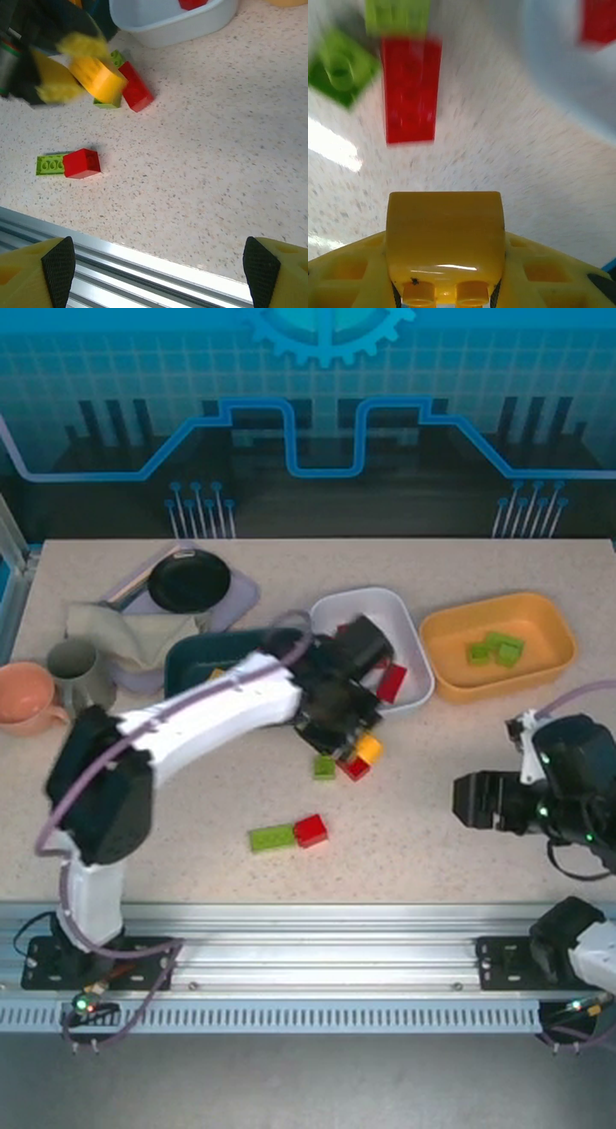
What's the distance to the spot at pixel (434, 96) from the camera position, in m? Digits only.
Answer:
0.150
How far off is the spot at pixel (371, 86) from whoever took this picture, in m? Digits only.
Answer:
0.155
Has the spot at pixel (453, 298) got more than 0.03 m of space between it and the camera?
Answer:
Yes.
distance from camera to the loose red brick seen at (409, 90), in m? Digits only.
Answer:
0.143
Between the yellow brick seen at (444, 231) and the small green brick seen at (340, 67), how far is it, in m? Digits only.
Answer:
0.105
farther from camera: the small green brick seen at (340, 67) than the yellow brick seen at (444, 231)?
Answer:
Yes.
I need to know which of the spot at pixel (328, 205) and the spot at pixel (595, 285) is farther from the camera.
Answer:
spot at pixel (328, 205)
